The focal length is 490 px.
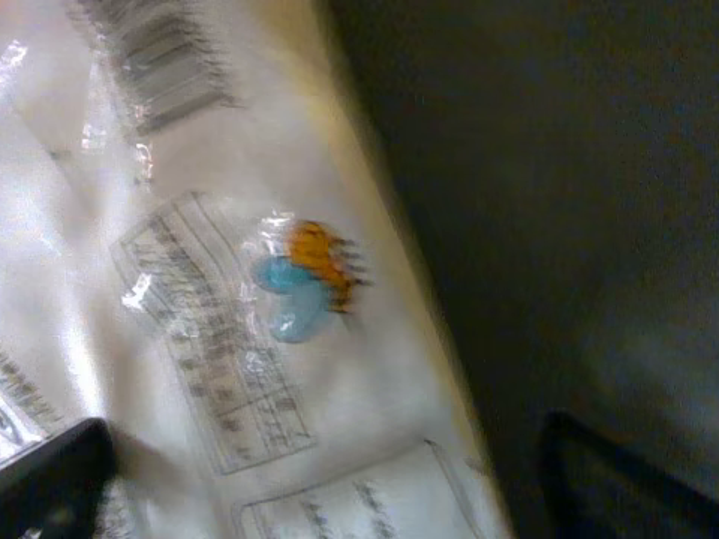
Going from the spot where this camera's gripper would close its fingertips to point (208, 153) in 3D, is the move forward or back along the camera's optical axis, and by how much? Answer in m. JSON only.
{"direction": "back", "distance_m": 0.025}

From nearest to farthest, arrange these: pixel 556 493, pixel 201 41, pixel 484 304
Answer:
1. pixel 201 41
2. pixel 556 493
3. pixel 484 304

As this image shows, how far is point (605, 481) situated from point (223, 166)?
74 millimetres

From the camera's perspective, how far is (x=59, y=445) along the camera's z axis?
0.076 m

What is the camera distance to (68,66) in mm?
73

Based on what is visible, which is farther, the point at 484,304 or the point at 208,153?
the point at 484,304

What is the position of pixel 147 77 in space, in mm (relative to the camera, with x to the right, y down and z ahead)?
(-31, -29, 70)

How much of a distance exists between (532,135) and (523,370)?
5.3cm

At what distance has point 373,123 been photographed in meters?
0.109

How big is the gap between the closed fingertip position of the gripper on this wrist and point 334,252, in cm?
4.4

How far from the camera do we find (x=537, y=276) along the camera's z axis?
0.364 ft

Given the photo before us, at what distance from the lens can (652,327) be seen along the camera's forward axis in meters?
0.112

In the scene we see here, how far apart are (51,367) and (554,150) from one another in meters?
0.112

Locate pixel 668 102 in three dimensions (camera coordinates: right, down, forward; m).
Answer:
(0.066, -0.036, 0.108)

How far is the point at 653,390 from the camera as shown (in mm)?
113

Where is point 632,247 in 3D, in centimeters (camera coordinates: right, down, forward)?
(6.0, -0.5, 11.1)

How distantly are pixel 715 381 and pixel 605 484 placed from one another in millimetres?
56

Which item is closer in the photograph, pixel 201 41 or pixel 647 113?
pixel 201 41

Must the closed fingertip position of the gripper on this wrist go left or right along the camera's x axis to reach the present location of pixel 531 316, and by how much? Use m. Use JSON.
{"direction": "right", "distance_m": 0.045}

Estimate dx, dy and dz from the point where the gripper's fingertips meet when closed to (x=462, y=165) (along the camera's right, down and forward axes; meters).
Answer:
(0.030, -0.057, 0.015)

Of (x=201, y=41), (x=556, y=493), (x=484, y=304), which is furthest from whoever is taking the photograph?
(x=484, y=304)

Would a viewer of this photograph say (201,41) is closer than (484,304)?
Yes

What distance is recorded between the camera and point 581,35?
4.23 inches

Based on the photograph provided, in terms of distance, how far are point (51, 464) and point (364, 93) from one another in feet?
0.304

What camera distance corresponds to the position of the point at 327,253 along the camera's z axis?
0.070m

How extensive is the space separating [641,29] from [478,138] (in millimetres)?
41

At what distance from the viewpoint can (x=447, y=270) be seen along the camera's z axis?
111 mm
